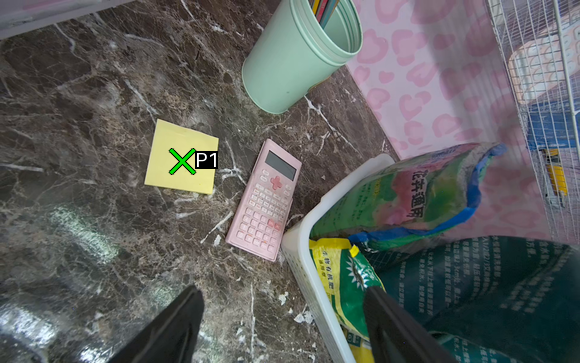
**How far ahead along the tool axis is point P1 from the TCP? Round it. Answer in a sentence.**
The forward offset of point P1 from the gripper's fingertips along the gripper's axis is 18 centimeters.

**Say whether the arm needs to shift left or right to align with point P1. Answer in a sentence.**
Relative to the end effector, point P1 falls on the left.

